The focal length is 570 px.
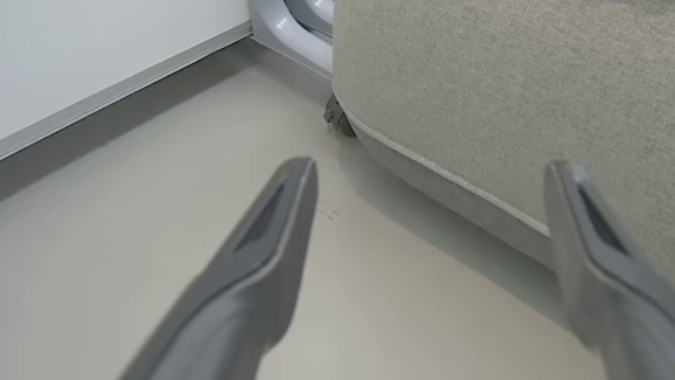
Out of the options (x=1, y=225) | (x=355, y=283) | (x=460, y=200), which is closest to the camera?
(x=460, y=200)

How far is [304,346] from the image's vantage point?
502mm

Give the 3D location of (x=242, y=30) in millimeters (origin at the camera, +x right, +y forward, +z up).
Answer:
(-116, 712, 198)

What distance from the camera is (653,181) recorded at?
340 mm

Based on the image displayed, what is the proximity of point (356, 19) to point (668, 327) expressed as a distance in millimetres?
420

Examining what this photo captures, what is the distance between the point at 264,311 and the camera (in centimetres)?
8.2

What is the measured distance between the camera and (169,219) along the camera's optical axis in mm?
600

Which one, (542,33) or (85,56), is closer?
(542,33)

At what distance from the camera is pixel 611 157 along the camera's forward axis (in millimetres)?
351

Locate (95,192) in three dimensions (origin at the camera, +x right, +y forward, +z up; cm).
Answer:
(-24.8, 62.6, -0.1)

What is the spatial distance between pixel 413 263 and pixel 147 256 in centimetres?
25.3

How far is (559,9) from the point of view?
0.33 meters

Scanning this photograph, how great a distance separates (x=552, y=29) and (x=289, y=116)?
0.41 m

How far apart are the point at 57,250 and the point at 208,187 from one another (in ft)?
0.49

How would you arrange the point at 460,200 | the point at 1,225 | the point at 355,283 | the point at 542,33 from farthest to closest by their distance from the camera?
the point at 1,225
the point at 355,283
the point at 460,200
the point at 542,33

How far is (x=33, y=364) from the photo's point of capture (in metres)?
0.50

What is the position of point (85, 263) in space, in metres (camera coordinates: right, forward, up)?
(-0.231, 0.565, -0.067)

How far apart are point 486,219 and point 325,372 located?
186 millimetres

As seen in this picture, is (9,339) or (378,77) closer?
(378,77)

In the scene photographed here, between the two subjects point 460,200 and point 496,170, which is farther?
point 460,200

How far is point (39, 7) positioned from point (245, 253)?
0.54 m

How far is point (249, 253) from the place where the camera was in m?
0.08

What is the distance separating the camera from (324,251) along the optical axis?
0.57 metres
